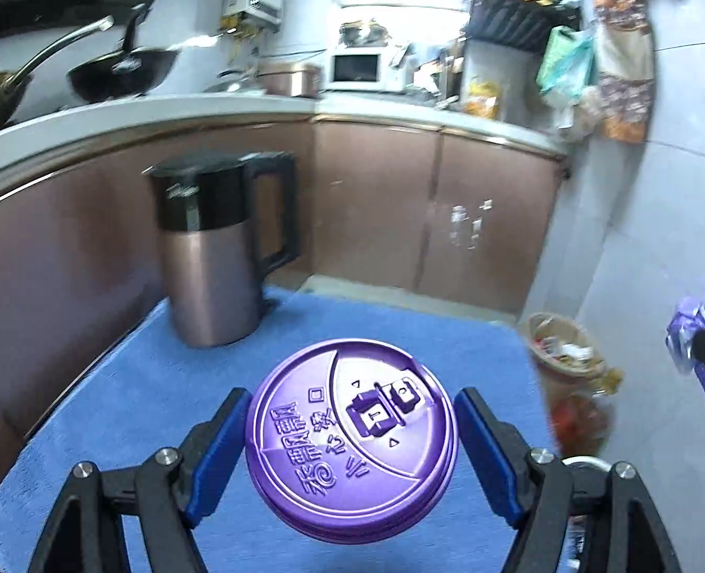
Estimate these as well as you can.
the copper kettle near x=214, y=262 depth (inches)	14.3
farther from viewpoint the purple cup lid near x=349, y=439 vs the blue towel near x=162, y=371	blue towel
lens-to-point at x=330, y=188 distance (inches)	45.8
